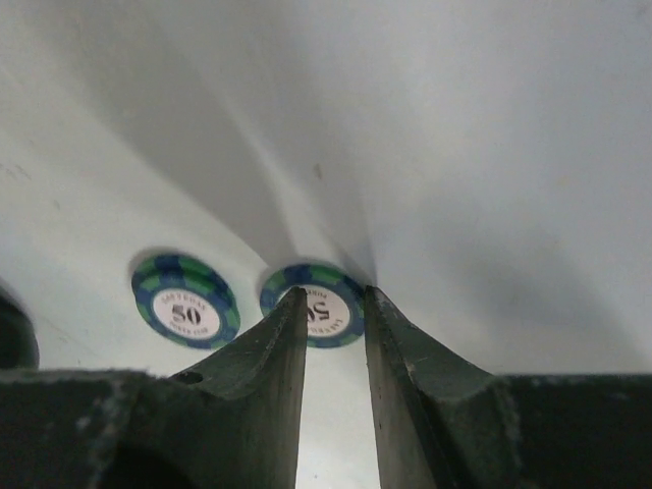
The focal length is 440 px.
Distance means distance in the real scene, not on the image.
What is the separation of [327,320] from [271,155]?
0.214 ft

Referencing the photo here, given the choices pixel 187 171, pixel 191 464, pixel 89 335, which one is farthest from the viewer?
pixel 89 335

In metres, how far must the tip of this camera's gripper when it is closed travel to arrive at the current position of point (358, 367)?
0.042

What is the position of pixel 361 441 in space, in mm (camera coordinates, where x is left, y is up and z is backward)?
(-17, -96, -212)

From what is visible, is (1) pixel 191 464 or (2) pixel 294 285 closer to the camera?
(1) pixel 191 464

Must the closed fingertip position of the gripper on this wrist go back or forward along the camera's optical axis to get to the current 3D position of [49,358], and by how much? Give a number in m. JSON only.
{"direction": "forward", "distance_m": 0.066}

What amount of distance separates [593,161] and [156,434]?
4.47 inches

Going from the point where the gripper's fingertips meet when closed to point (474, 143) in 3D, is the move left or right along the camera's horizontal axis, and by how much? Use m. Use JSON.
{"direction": "right", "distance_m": 0.034}

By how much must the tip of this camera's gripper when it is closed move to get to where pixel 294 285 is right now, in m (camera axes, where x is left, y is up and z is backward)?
(0.014, 0.004, -0.002)

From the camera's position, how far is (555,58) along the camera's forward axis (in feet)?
0.310

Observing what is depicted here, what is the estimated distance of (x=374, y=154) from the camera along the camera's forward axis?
11.7cm

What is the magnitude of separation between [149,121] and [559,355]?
15.3 cm

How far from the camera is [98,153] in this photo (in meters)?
0.134

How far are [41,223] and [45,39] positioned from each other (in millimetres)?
69

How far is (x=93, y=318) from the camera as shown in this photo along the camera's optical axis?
0.188 metres

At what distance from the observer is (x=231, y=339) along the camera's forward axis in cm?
17.3

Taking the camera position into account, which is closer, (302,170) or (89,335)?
(302,170)

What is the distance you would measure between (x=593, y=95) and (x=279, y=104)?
74mm

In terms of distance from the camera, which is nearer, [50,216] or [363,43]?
[363,43]

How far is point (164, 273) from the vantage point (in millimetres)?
155

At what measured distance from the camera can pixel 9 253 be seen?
0.171 m

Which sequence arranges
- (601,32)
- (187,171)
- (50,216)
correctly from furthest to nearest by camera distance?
(50,216) > (187,171) > (601,32)

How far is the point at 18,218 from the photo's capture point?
0.158 meters

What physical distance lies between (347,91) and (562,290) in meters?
0.089

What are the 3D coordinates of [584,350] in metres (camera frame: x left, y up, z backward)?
(-0.089, -0.037, -0.147)

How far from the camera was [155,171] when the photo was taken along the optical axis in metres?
0.134

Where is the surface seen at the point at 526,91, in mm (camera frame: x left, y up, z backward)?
(-46, 35, -100)
